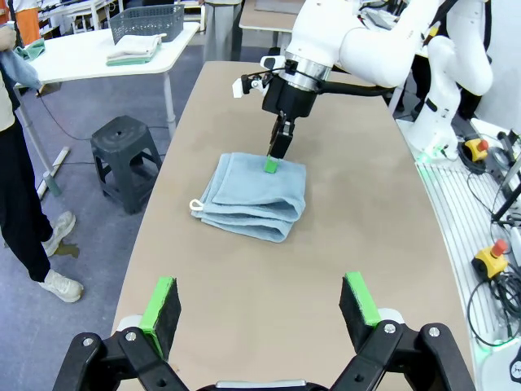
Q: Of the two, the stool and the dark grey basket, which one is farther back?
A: My answer is the stool.
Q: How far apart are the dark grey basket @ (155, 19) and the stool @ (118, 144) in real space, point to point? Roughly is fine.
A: My estimate is 61 centimetres.
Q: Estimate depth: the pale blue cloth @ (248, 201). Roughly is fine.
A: About 54 centimetres from the camera.
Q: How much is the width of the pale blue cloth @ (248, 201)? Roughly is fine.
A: Approximately 19 centimetres.
